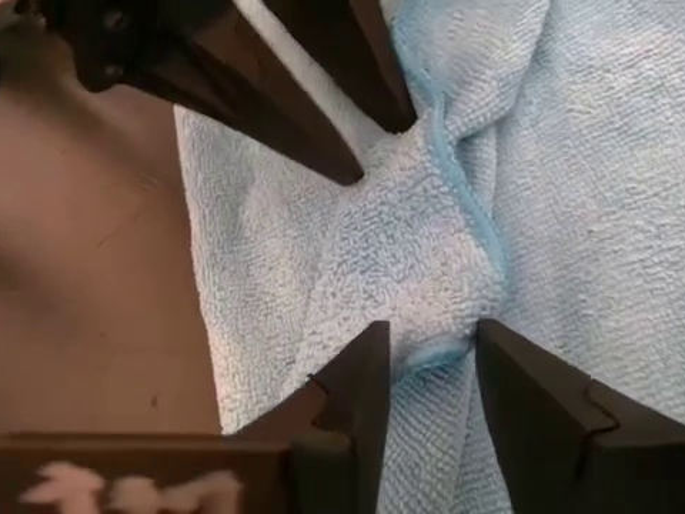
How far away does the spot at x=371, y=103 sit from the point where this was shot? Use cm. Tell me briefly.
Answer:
The distance from the camera to the spot at x=371, y=103 is 16.0 cm.
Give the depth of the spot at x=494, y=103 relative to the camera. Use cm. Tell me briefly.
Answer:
The spot at x=494, y=103 sits 13.6 cm from the camera.
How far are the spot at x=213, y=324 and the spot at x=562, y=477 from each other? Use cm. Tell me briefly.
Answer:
A string stretched from the spot at x=213, y=324 to the spot at x=562, y=477 would measure 13.3 cm.
